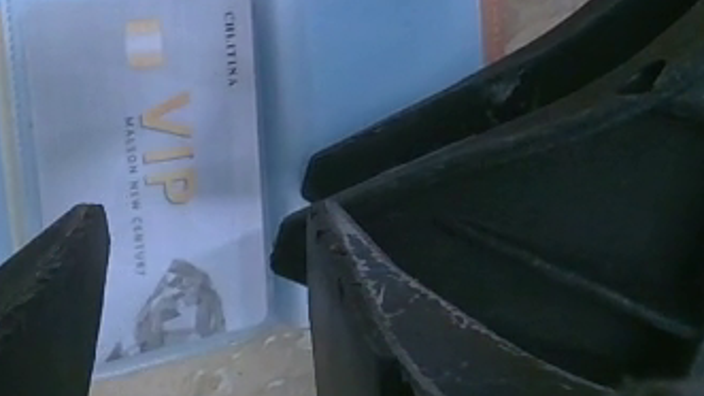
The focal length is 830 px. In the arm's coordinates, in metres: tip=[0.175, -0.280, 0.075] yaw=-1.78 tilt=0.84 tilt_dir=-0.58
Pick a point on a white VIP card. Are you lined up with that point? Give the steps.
White VIP card: at (147, 177)
Going straight down, the gripper lands at: (134, 176)
Offset right in the image: about 0.003 m
Offset up in the image: about 0.000 m
Image right, in the arm's axes = (cos(yaw), sin(yaw)) = (cos(-1.78), sin(-1.78)) = (-0.208, -0.978)
Image up, in the arm's axes = (-sin(yaw), cos(yaw)) = (0.978, -0.208)
Move = offset right * image right + offset up * image up = 0.003 * (-0.208, -0.978) + 0.000 * (0.978, -0.208) = (-0.001, -0.003) m
Target = tip + move = (0.175, -0.280) + (-0.001, -0.003) = (0.174, -0.283) m
Distance to move = sqrt((-0.001)^2 + (-0.003)^2) = 0.003 m
Lined up (within 0.02 m)? 0.003 < 0.02, so yes
